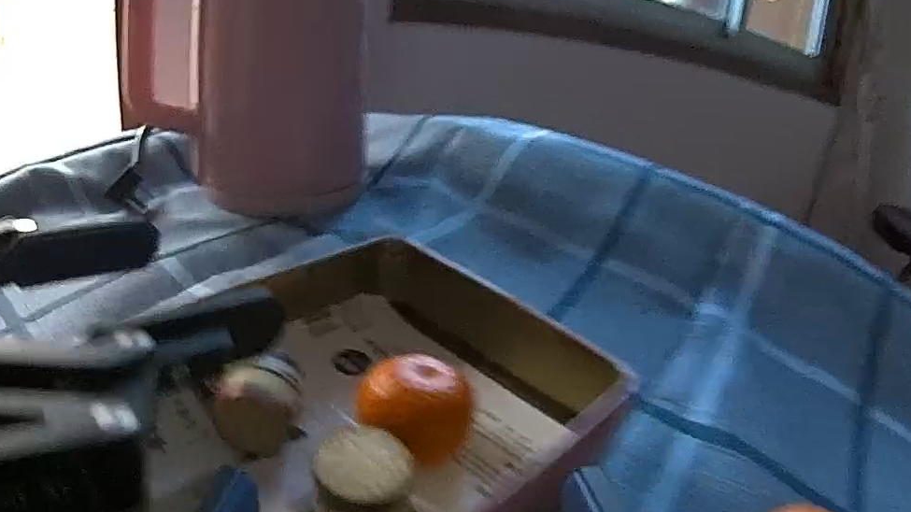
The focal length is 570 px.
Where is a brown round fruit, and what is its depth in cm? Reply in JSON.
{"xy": [256, 405], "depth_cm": 20.8}
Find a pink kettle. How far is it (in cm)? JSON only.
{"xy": [261, 56], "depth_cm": 35.6}
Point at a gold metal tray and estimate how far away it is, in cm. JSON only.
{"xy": [597, 377], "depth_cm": 22.6}
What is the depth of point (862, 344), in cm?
29.0
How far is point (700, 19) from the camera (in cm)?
136.5
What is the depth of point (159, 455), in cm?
21.3
